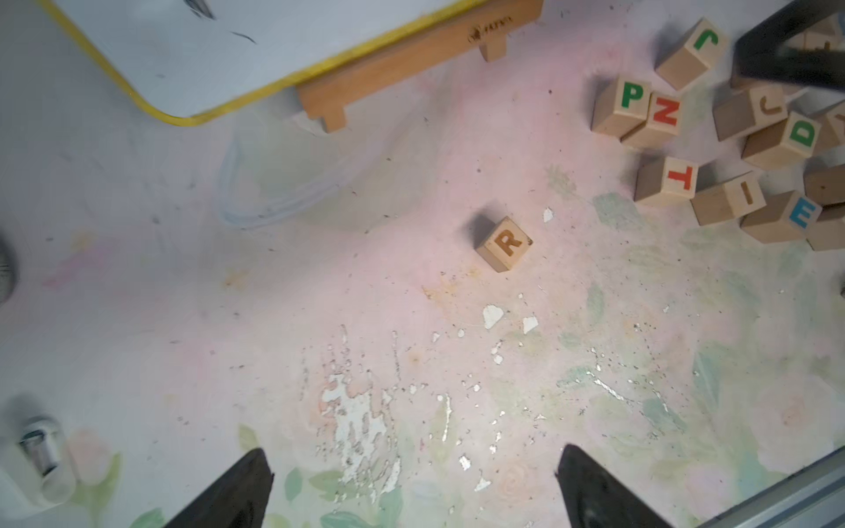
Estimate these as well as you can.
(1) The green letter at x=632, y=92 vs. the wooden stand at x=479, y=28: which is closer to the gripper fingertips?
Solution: the wooden stand
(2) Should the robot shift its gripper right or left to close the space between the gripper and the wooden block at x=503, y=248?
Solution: right
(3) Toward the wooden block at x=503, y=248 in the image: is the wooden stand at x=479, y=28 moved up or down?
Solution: down
